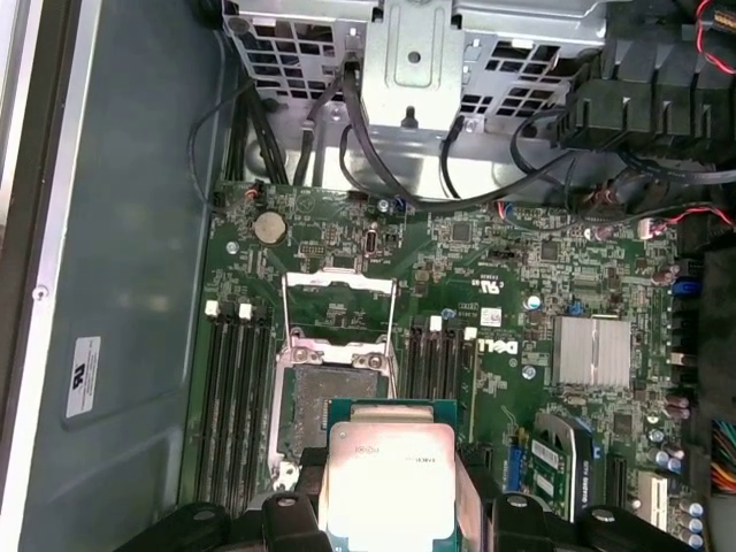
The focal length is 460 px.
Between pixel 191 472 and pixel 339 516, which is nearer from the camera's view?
pixel 339 516

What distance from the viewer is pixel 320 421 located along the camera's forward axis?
11.07 inches

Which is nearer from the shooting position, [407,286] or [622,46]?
[622,46]

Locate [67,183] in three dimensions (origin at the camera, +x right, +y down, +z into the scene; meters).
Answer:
(-0.095, -0.031, 0.144)

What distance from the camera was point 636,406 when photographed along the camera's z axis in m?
0.285

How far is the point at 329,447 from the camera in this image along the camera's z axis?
0.490 feet

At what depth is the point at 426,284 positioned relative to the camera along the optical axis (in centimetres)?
29.3

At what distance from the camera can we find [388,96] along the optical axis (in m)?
0.219

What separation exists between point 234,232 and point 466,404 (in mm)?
183

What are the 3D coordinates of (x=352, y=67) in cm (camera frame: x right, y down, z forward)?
(-0.7, -11.5, 24.5)

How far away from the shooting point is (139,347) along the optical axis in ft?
0.727

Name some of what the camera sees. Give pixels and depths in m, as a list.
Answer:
- cpu (389, 484): 0.147 m

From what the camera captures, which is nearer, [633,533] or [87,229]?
[633,533]

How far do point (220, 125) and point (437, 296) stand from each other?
7.11 inches

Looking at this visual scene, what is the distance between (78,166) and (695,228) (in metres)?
0.327

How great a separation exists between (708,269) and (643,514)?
151mm

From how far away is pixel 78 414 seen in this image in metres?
0.177

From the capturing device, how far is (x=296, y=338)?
0.284m
